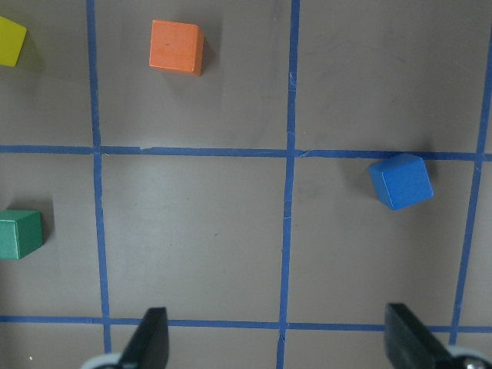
<question>left shift needed to align gripper with the green cube located at (21, 234)? Answer yes or no.</question>
<answer>yes</answer>
<question>would 140 millimetres of forward travel leave the gripper short of the green cube located at (21, 234)
Answer yes or no.</question>
<answer>yes</answer>
